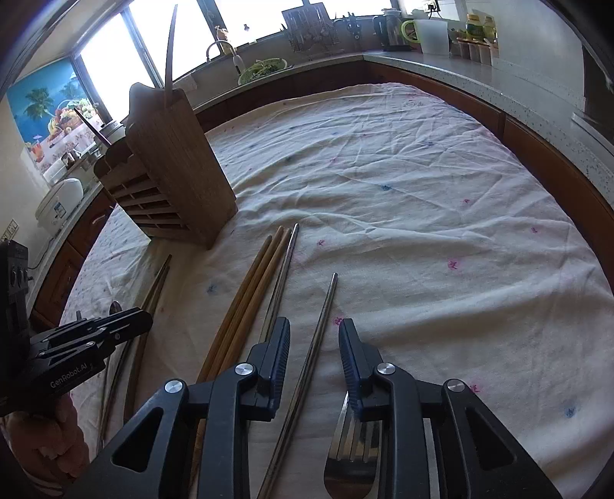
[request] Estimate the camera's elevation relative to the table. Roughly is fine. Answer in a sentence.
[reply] It's 0.13 metres up.
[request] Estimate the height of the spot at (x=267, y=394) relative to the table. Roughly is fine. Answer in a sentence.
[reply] It's 0.05 metres up.
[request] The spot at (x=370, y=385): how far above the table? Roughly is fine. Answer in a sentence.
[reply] Its height is 0.04 metres.
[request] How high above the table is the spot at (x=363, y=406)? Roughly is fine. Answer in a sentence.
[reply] It's 0.04 metres up.
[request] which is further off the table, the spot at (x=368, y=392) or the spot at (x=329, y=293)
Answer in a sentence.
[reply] The spot at (x=368, y=392) is higher.
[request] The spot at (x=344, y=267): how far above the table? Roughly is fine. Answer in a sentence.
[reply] It's 0.00 metres up.
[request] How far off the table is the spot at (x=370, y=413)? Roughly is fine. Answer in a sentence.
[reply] Its height is 0.04 metres.
